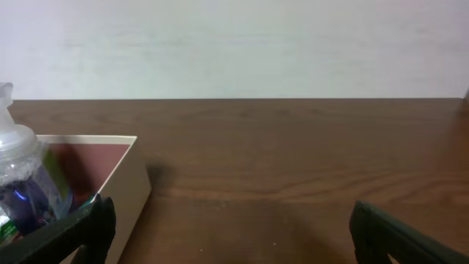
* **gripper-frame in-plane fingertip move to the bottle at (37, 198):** Left 209 mm, then down 99 mm.
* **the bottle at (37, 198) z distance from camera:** 251 mm.
